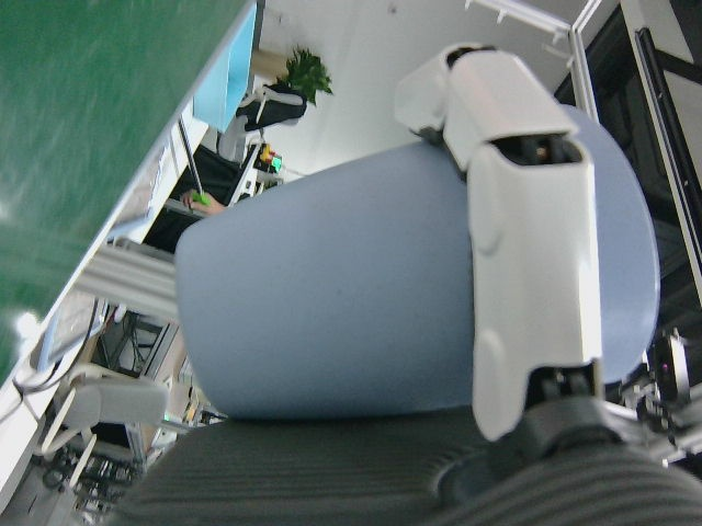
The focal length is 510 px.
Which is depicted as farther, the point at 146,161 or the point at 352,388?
the point at 146,161

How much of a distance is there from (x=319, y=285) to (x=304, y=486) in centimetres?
4.5

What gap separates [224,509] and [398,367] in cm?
5.0

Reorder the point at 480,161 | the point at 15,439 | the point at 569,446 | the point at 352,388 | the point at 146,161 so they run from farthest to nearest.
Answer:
the point at 15,439
the point at 146,161
the point at 352,388
the point at 480,161
the point at 569,446

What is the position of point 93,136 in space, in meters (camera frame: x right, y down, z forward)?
(-0.179, -0.090, 0.351)

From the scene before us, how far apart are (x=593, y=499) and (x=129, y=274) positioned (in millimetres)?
640

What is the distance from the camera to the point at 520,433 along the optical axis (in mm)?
80

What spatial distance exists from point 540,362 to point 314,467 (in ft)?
0.143

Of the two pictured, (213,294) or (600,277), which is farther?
(213,294)

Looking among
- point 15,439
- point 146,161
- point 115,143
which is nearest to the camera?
point 115,143

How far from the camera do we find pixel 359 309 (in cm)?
11.5

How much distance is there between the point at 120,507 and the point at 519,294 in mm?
78

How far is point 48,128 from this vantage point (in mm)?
296

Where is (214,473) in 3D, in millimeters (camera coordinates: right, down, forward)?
(-25, 37, 92)

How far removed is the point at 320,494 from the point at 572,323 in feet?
0.165

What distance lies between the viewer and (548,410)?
0.080m

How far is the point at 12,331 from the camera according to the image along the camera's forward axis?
0.321 meters

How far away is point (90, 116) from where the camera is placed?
340 mm

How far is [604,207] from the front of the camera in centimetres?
11.2

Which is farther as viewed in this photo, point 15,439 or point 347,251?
point 15,439

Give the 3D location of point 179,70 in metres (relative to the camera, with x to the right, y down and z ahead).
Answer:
(-0.160, -0.182, 0.471)

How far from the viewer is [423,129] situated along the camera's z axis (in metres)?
0.128

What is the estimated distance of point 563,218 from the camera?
0.088 meters
